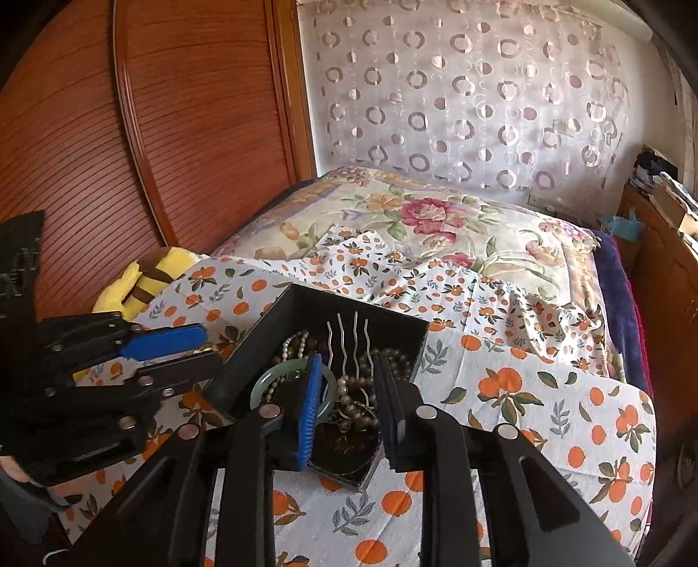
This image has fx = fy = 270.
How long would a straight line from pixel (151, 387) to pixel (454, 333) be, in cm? 25.2cm
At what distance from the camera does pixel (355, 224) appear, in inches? 37.6in
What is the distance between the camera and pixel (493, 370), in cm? 21.3cm
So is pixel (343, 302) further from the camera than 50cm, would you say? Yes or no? no
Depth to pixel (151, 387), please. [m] 0.100m
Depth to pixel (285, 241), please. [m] 0.827m
